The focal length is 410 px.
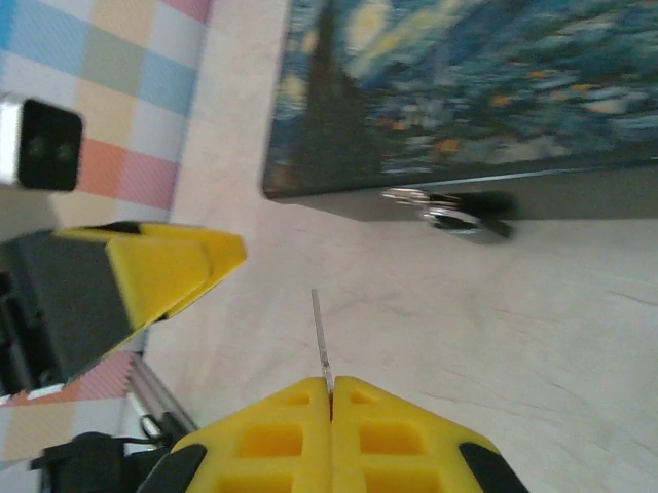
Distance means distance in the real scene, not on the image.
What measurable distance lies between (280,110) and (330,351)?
0.600 feet

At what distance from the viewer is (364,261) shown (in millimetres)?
304

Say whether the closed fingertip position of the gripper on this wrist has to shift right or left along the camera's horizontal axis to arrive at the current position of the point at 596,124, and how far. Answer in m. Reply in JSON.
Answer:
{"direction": "right", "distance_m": 0.078}

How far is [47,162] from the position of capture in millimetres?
193

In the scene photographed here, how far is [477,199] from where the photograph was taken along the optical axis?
176 mm

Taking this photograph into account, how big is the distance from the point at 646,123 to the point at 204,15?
0.81 meters

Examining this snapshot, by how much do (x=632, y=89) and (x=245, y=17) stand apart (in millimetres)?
566

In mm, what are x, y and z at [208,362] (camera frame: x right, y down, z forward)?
(-139, 137, 483)

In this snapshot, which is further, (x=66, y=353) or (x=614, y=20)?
(x=66, y=353)

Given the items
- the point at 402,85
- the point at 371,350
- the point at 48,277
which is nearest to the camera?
the point at 48,277

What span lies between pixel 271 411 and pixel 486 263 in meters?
0.19

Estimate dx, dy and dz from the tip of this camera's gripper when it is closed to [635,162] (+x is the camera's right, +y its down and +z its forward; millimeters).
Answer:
(83, -58, 16)

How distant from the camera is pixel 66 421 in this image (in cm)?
66.9

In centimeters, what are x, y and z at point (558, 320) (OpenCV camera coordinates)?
(11.4, 3.5, 19.4)

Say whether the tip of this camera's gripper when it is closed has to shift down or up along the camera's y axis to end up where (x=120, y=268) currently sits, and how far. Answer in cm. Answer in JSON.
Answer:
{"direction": "up", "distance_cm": 2.7}

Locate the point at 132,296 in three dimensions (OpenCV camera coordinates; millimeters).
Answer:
(-72, 18, 150)

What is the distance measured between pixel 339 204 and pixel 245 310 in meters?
0.23

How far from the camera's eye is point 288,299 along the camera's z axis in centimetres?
37.3

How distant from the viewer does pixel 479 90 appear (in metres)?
0.15

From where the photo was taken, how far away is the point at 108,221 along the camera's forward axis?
0.67m

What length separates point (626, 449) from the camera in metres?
0.17

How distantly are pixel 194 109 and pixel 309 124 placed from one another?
508 millimetres

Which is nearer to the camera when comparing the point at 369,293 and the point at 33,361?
the point at 33,361

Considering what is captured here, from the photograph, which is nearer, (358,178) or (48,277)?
(48,277)

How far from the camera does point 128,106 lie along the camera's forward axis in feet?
2.21

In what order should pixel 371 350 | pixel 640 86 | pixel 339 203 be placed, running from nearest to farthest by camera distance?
1. pixel 640 86
2. pixel 339 203
3. pixel 371 350

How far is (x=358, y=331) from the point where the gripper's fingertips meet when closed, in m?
0.21
